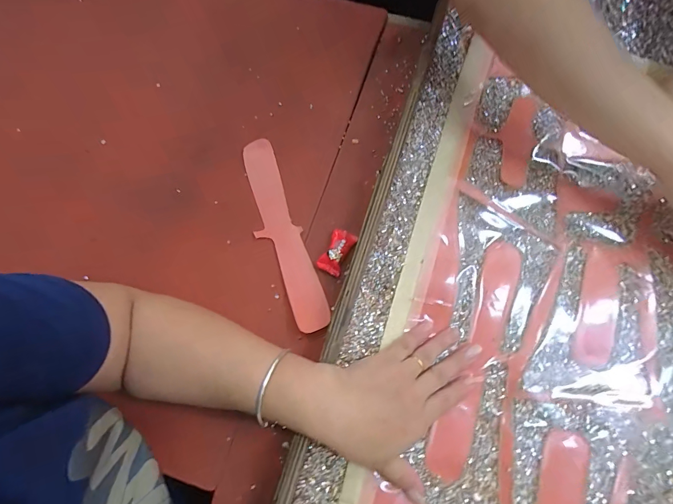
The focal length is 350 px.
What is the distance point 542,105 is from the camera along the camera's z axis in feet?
1.348

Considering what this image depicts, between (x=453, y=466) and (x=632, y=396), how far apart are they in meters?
0.179

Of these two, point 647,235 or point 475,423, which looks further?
point 647,235

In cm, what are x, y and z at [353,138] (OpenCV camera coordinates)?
(2.0, -13.6, 42.5)

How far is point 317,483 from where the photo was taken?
31.7cm

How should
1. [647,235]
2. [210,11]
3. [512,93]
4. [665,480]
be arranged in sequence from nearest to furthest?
[665,480] < [647,235] < [512,93] < [210,11]

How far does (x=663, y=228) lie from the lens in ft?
1.210

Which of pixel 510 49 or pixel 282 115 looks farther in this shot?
pixel 282 115

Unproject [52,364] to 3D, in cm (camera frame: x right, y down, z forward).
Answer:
(-18.5, 7.3, 23.1)

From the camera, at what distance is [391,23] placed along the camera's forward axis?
47.0 centimetres

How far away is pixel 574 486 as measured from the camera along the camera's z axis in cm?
31.2

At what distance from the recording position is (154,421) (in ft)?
1.097

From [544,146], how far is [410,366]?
28.6cm

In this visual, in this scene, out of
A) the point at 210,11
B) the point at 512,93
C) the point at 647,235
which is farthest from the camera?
the point at 210,11

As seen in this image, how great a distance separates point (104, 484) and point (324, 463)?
170 mm

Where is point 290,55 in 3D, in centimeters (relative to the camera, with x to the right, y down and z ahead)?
(-5.9, -25.2, 45.3)

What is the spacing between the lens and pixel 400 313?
0.354 m

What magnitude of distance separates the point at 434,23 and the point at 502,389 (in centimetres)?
40.2

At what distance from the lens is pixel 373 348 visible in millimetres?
345

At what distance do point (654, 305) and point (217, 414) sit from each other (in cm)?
44.1

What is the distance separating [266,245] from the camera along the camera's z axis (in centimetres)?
39.4

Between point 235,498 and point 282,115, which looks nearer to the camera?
point 235,498

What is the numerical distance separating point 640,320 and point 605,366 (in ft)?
0.195
